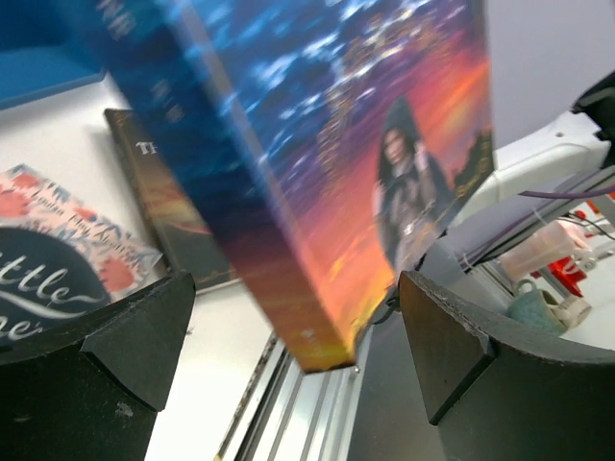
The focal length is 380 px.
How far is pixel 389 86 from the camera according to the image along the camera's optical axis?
0.133 m

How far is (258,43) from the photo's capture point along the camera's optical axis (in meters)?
0.091

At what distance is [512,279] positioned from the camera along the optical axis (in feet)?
3.354

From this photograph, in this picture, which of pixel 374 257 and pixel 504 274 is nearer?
pixel 374 257

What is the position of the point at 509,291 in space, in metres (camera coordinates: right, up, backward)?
(0.501, -0.140, -0.937)

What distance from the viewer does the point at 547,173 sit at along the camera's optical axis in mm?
432

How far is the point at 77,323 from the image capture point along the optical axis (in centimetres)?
9.2

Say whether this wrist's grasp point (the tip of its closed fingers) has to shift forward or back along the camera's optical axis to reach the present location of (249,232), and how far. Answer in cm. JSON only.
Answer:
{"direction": "back", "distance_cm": 4.1}

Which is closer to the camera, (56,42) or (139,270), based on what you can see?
(139,270)

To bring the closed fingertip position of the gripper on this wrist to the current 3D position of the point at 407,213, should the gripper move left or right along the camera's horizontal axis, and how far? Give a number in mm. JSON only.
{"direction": "right", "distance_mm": 48}

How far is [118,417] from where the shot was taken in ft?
0.300

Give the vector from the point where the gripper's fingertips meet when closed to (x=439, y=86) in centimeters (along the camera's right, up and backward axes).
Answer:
(6.0, 7.8, -0.6)

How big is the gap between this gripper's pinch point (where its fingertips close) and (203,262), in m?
0.219

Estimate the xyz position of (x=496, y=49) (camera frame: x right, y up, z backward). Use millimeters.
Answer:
(307, 308, -614)

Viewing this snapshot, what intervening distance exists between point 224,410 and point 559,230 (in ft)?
3.140

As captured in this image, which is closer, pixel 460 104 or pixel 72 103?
pixel 460 104

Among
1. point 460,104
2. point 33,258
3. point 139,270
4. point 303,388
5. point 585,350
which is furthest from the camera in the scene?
point 303,388

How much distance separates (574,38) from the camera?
579 mm

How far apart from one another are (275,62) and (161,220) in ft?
0.921

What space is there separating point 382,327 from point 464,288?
1.065ft

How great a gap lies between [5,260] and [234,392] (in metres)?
0.194

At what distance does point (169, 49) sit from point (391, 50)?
81mm

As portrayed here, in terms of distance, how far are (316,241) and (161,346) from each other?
58mm

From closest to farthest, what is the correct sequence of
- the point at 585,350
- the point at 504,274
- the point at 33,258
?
the point at 585,350 → the point at 33,258 → the point at 504,274

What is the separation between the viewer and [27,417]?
0.063m

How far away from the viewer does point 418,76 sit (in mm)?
143

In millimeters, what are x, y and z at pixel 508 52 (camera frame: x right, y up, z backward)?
(328, 302, -613)
